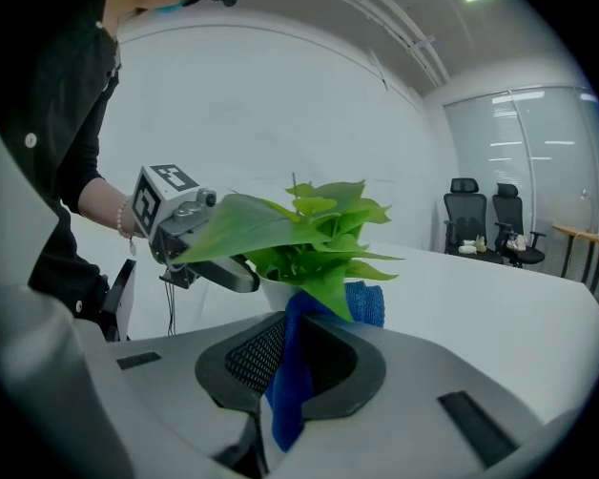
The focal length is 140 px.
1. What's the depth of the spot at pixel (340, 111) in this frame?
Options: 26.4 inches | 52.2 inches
26.4 inches
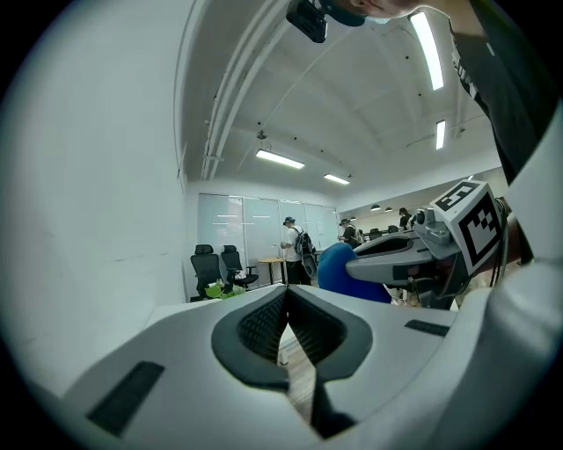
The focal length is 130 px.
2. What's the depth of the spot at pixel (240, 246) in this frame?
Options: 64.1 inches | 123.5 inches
123.5 inches
